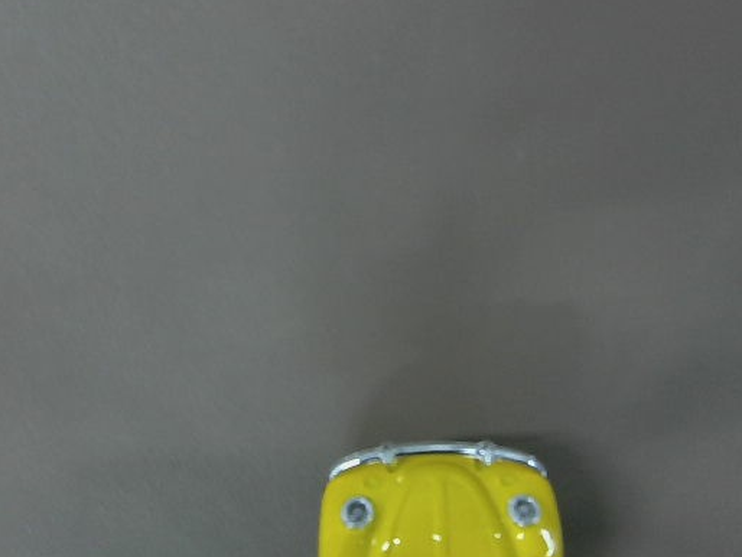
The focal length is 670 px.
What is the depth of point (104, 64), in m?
0.140
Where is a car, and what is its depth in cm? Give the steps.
Position in the image: (442, 536)
Opposite edges: (319, 535), (562, 535)
Size in the image = 562 − 319 = 243 px
Actual size ≈ 4.7 cm
Depth = focal length × actual size / size in the image = 670 × 4.7 / 243 = 13.0 cm
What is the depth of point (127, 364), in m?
0.155
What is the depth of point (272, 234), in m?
0.147
